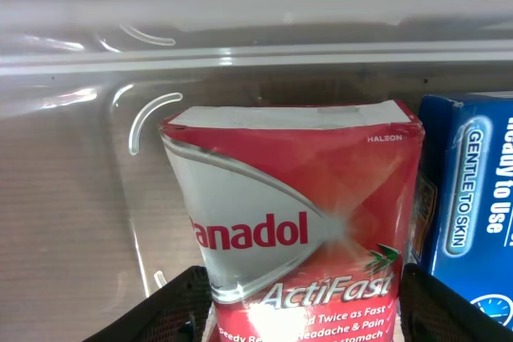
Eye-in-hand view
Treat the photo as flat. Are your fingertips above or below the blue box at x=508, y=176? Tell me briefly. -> The fingertips appear below the blue box at x=508, y=176 in the photo.
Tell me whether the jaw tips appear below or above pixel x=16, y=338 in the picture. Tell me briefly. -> In the picture, the jaw tips are above pixel x=16, y=338.
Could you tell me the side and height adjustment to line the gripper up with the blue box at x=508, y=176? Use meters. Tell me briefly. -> Roughly 0.063 m right and 0.032 m up.
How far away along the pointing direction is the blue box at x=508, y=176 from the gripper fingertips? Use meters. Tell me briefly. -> 0.009 m in the pointing direction.
